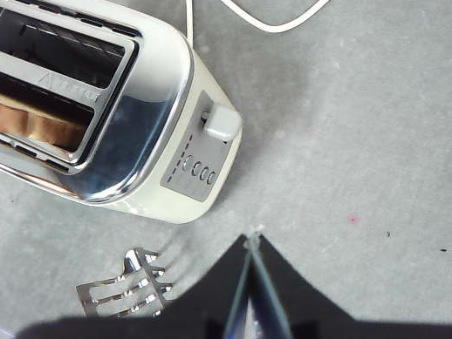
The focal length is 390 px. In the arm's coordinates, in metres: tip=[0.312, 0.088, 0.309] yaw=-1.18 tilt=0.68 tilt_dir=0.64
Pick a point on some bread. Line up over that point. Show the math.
Bread: at (23, 116)
Where the gripper would land: (308, 270)
Gap right in the picture ≈ -0.173 m
Gap up in the picture ≈ 0.092 m
Picture right, in the arm's axes = (cos(yaw), sin(yaw)) = (cos(-1.18), sin(-1.18)) = (0.381, -0.925)
Picture up, in the arm's axes = (-sin(yaw), cos(yaw)) = (0.925, 0.381)
Move = gap right × picture right + gap up × picture up = -0.173 × (0.381, -0.925) + 0.092 × (0.925, 0.381) = (0.019, 0.195) m
Goal = tip + move = (0.312, 0.088) + (0.019, 0.195) = (0.331, 0.283) m
Length of the move = √(0.019² + 0.195²) = 0.196 m
Lined up before moving (within 0.02 m)? 0.196 ≥ 0.02, so no
